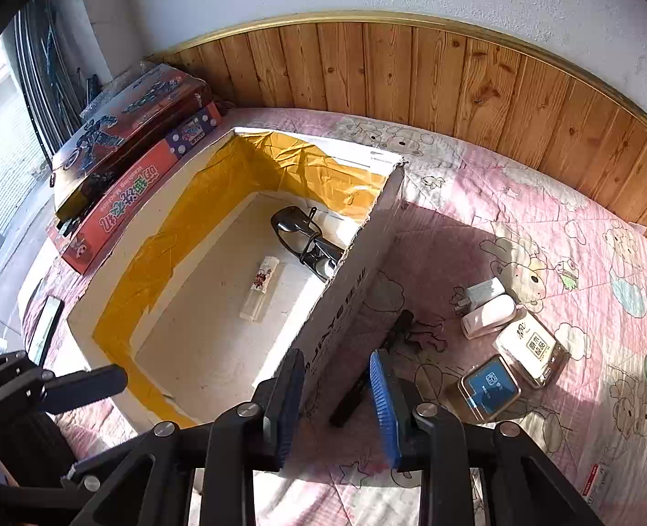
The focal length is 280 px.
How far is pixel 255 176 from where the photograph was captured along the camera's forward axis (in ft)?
1.265

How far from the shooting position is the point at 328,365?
0.873ft

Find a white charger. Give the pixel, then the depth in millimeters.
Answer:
(484, 290), 256 millimeters

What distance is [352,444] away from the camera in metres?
0.219

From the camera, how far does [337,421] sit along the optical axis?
0.232 m

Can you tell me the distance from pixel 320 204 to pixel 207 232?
15.8 cm

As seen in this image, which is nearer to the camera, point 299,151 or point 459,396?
point 459,396

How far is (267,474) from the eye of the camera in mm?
210

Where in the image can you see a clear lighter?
[261, 288]

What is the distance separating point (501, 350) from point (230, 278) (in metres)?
0.319

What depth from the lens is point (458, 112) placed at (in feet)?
1.393

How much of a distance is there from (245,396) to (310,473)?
0.102m

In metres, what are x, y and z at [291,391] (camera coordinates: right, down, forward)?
(-0.011, 0.043, 0.086)

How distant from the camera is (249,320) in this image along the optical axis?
0.975 feet

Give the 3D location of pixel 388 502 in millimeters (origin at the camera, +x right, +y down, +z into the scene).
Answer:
(57, 214, 179)

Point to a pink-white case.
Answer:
(489, 315)

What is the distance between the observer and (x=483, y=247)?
316 millimetres

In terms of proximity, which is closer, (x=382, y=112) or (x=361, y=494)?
(x=361, y=494)

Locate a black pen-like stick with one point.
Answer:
(364, 381)

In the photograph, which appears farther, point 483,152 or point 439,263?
point 483,152

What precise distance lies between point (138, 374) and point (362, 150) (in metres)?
0.343
